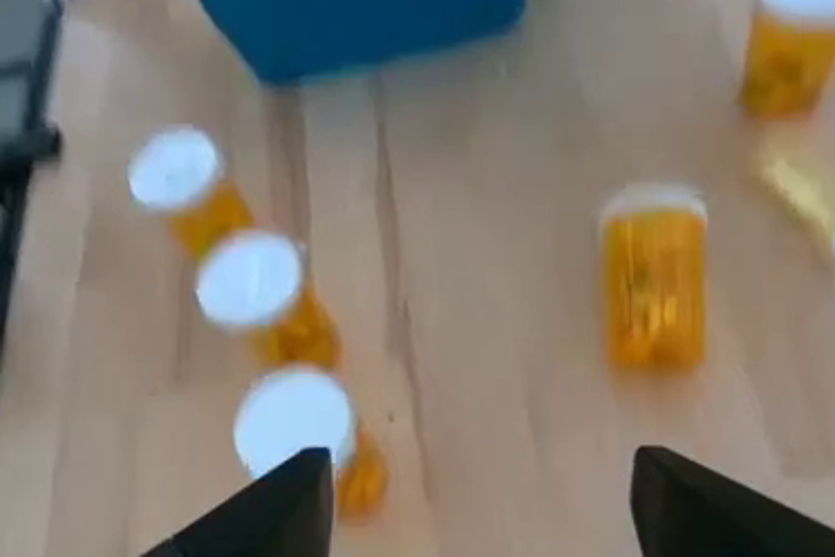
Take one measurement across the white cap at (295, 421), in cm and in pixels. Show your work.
Real span: about 4.6 cm
Opposite edges: (233, 425), (353, 418)
Span in the image = sqrt((353 - 233)^2 + (425 - 418)^2) = 120 px
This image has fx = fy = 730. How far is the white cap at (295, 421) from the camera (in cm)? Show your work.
Distance from the camera = focal length * real span / span in the image = 730 * 4.6 / 120 = 28.0 cm
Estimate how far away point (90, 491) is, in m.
0.35
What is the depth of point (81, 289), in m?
0.41
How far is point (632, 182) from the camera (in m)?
0.36
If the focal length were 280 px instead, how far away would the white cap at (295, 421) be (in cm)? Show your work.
Distance from the camera = focal length * real span / span in the image = 280 * 4.6 / 120 = 10.7 cm
